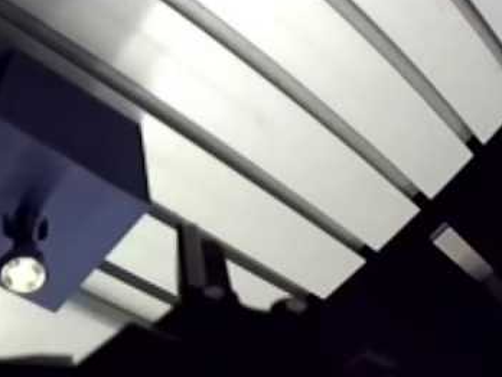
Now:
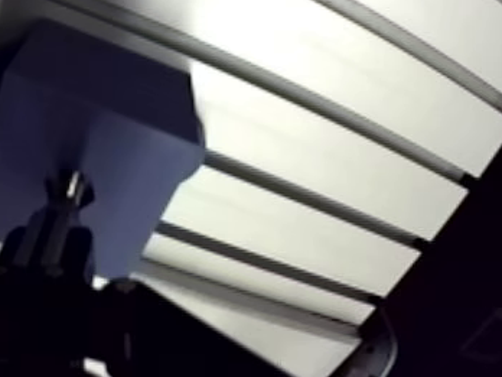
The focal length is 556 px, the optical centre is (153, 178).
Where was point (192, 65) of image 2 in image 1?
[143, 117]
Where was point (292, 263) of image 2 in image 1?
hidden
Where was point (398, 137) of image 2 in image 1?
[312, 206]
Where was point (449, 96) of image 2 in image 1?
[366, 178]
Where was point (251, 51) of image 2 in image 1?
[200, 114]
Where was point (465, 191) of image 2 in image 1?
[362, 260]
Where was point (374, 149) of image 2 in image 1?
[289, 215]
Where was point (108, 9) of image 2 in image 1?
[78, 51]
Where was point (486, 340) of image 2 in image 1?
out of view
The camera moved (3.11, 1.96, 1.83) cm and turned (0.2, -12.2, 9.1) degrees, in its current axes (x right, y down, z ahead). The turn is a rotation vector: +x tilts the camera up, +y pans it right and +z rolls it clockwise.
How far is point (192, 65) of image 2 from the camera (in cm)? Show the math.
Match in image 1: (143, 117)
Lens distortion: small
Without the rotation = (143, 117) rotated by (-0.2, 12.2, -9.1) degrees = (253, 111)
Parallax in x = 253 - 192 = 61 px
Pixels from centre = 253 - 153 = 100 px
Depth = (focal length × move right - pixels from centre × move ahead) / parallax = (556 × 3.11 - 100 × 1.83) / 61 = (1729.16 - 183) / 61 = 1546.16 / 61 = 25.3 cm
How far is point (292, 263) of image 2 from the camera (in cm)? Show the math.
Match in image 1: hidden, so can't triangulate
Estimated depth ≈ 32.0 cm
